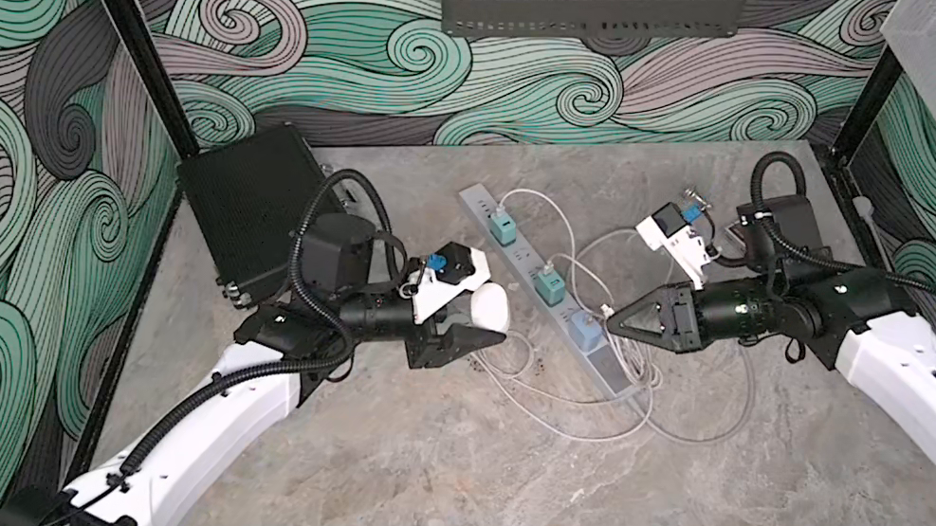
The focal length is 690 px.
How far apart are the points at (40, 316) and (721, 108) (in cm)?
108.2
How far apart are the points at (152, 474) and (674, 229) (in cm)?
50.0
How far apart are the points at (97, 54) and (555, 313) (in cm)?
76.1
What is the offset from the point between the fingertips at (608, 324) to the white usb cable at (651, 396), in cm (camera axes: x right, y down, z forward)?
9.3, 13.0, 19.3
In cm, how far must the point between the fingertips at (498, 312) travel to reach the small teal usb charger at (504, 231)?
28.8
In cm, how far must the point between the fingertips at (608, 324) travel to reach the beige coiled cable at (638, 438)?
25.0
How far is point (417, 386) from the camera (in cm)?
94.7
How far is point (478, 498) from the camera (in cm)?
85.0
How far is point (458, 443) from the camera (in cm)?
89.5
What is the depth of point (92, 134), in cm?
98.5
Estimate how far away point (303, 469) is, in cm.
87.2
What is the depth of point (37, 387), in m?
0.86
